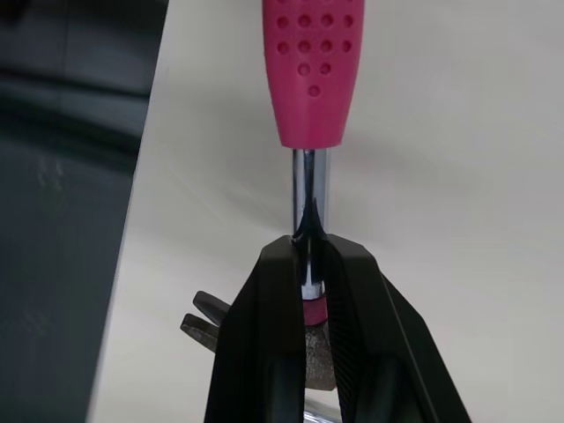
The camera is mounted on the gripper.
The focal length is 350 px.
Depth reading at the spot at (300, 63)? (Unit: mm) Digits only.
77
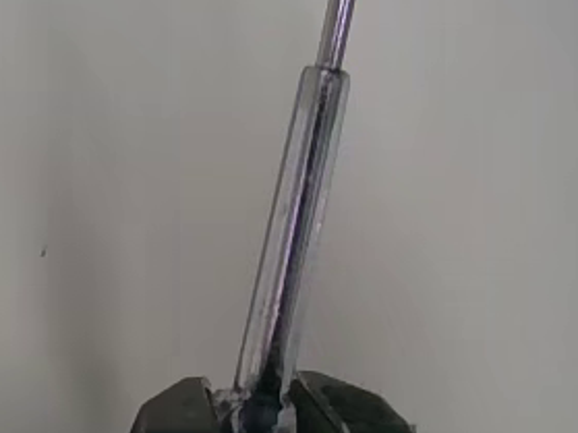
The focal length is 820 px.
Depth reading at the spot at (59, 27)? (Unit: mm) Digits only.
131
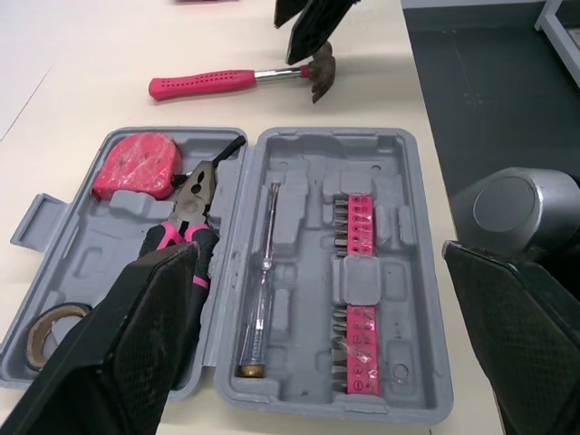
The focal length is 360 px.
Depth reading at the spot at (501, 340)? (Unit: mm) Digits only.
74
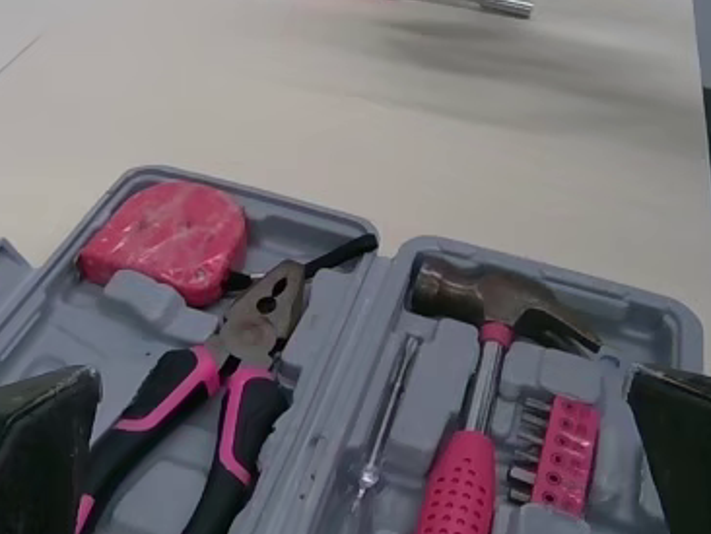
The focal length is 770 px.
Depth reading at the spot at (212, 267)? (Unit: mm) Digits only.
298
